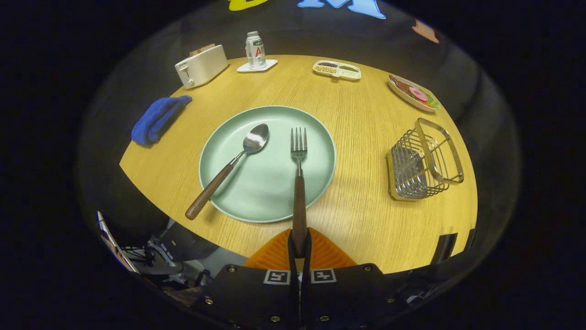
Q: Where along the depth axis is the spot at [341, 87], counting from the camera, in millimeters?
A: Close to 323mm.
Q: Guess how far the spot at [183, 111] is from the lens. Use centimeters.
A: Roughly 30.4cm from the viewpoint.
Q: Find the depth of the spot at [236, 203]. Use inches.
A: It's roughly 7.3in from the lens.
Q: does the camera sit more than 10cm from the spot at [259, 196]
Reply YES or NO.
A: YES
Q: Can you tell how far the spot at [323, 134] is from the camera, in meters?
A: 0.220m, roughly.
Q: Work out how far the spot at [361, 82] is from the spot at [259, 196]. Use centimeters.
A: Estimated: 44.4cm.
